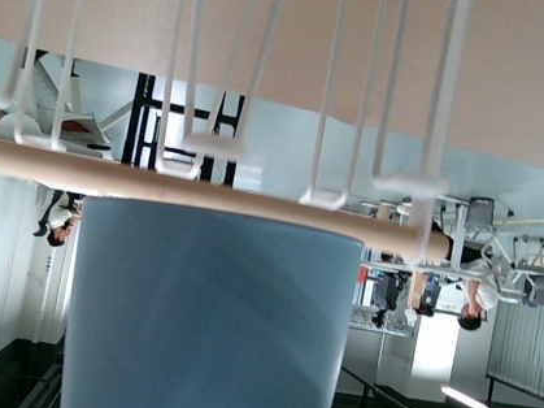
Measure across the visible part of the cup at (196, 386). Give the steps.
Physical size ≈ 6.3 cm
Endpoints: (64, 368), (330, 406)
Apparent size = √((330 - 64)² + (406 - 368)²) = 269 px
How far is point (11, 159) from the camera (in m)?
0.19
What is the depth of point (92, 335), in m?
0.11
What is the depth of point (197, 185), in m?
0.21
